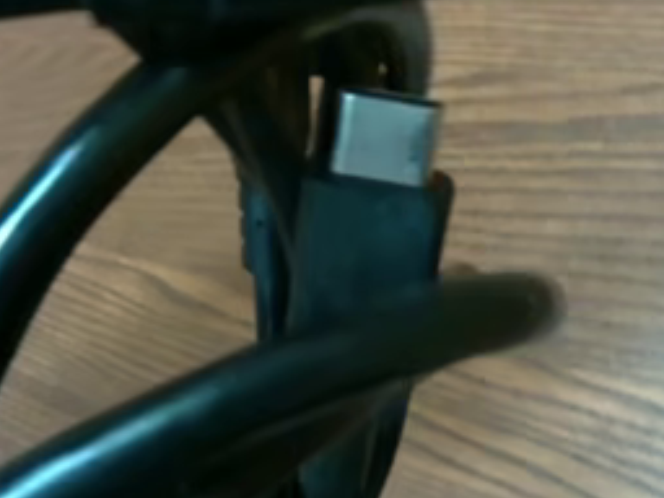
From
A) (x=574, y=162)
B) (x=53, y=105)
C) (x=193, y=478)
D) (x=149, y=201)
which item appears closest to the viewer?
(x=193, y=478)

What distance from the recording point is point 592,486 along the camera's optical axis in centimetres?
27.6

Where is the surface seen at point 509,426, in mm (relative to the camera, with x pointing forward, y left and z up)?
(299, -65, -64)

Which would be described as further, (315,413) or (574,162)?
(574,162)

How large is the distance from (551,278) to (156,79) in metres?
0.246

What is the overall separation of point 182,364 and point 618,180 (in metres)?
0.207

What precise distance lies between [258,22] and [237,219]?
1.061 feet

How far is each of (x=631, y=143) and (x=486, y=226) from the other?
0.065 metres

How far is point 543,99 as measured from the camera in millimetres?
348

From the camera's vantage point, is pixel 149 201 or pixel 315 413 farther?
pixel 149 201

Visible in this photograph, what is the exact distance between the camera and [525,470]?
0.290 meters

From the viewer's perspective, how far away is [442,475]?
0.305 meters

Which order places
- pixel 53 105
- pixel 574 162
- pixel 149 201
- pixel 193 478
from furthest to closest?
pixel 53 105 > pixel 149 201 > pixel 574 162 > pixel 193 478

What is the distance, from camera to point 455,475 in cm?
30.3

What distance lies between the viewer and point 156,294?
1.359 ft

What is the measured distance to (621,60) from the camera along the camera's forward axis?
1.104 ft

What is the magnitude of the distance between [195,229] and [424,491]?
0.180m

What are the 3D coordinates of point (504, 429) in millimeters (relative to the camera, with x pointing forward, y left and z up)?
(300, -63, -66)

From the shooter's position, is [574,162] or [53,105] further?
[53,105]

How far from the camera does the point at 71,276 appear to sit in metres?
0.450

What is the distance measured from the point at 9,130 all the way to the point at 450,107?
0.974 ft

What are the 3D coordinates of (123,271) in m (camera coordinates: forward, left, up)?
(0.432, 0.104, -0.011)

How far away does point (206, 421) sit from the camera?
0.269 ft
